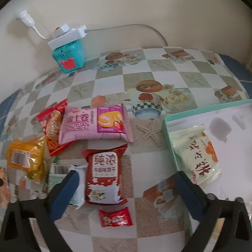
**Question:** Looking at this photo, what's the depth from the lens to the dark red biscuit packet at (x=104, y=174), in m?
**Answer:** About 0.131 m

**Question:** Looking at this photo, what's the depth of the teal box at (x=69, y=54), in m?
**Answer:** About 0.252 m

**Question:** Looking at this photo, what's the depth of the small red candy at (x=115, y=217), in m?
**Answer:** About 0.113 m

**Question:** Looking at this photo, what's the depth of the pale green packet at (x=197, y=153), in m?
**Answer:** About 0.130 m

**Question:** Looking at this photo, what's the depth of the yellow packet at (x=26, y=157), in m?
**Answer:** About 0.121 m

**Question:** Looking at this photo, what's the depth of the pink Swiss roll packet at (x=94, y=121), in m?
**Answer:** About 0.153 m

